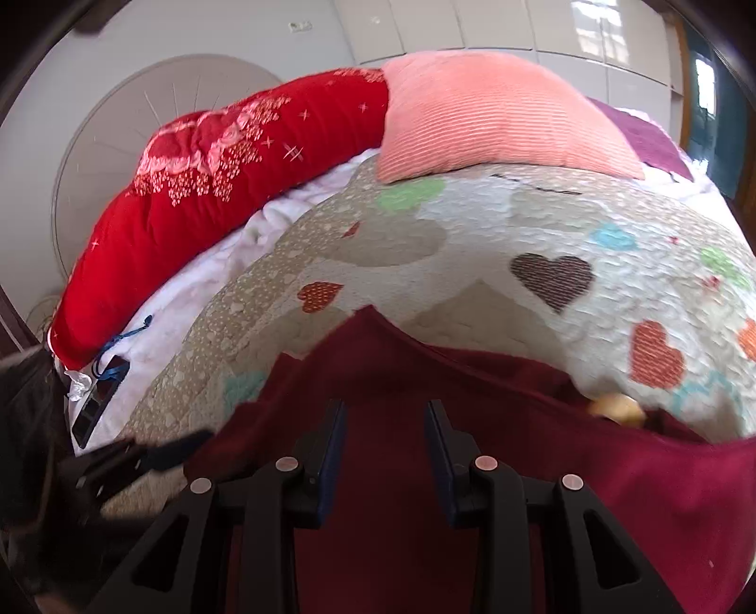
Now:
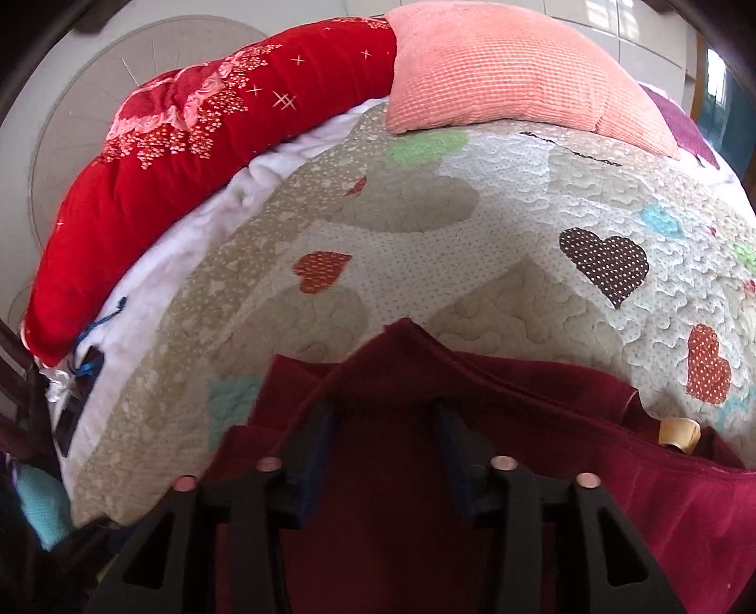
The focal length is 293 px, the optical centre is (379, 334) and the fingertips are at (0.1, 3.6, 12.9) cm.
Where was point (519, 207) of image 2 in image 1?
[479, 241]
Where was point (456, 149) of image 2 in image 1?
[434, 194]
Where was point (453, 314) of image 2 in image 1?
[415, 325]
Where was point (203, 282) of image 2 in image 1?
[225, 304]
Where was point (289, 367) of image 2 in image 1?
[290, 361]
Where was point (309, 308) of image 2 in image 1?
[309, 323]
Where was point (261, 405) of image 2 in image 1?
[268, 388]
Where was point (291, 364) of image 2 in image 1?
[293, 360]
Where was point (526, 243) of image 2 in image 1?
[481, 268]
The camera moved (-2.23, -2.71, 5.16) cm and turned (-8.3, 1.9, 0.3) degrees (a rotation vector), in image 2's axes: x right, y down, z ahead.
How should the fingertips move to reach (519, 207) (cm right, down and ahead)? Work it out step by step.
In image 1: (479, 241)
Lens distortion: too large to triangulate
Depth by eye ~ 19.2 cm
Right of the camera ~ 10.8 cm
Down from the camera ~ -9.8 cm
Offset = (right, down, depth) - fingertips = (10.8, -9.8, 19.2) - (0.1, 3.6, 12.9) = (10.7, -13.4, 6.3) cm
Between the fingers? no
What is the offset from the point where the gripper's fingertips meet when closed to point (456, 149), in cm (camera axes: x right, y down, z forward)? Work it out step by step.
In image 1: (434, 194)
Lens distortion: too large to triangulate
Depth by eye ~ 23.9 cm
Right of the camera ~ 7.6 cm
Down from the camera ~ -18.3 cm
Offset = (right, down, depth) - fingertips = (7.6, -18.3, 23.9) - (0.1, 3.6, 12.9) = (7.5, -21.9, 11.0) cm
Between the fingers? no
